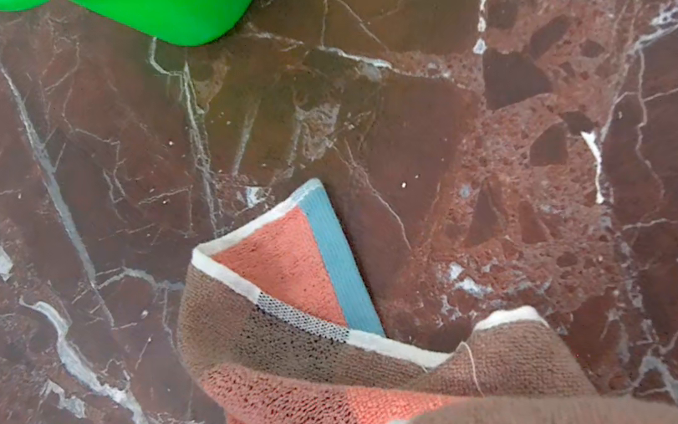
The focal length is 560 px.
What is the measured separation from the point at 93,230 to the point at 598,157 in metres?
0.262

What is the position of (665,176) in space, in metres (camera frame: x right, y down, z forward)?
(0.114, -0.011, 0.185)

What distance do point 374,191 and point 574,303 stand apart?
0.095 metres

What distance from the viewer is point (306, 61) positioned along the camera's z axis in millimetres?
284

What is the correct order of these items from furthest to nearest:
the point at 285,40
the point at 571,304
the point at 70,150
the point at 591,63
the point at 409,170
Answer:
1. the point at 70,150
2. the point at 285,40
3. the point at 409,170
4. the point at 591,63
5. the point at 571,304

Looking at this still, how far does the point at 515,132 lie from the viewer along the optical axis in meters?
0.218

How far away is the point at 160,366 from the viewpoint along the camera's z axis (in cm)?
27.8

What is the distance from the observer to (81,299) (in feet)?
1.047

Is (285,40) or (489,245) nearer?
(489,245)

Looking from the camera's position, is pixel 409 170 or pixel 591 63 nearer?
pixel 591 63

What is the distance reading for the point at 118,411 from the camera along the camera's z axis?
285 mm

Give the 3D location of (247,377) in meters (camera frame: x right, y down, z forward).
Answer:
(-0.035, 0.063, 0.229)

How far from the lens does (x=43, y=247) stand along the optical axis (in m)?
0.347

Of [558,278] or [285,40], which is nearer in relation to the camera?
[558,278]

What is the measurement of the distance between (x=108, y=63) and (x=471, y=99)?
0.228m

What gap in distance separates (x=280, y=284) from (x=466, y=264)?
83 millimetres

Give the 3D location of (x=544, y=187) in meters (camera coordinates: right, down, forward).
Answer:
(0.078, -0.008, 0.206)

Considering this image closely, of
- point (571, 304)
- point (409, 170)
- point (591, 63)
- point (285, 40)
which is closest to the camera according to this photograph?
point (571, 304)

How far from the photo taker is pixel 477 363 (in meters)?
0.191

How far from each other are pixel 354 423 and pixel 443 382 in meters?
0.035

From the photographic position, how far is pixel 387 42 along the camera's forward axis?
0.860ft

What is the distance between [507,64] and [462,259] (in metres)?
0.077

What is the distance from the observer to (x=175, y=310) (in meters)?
0.283
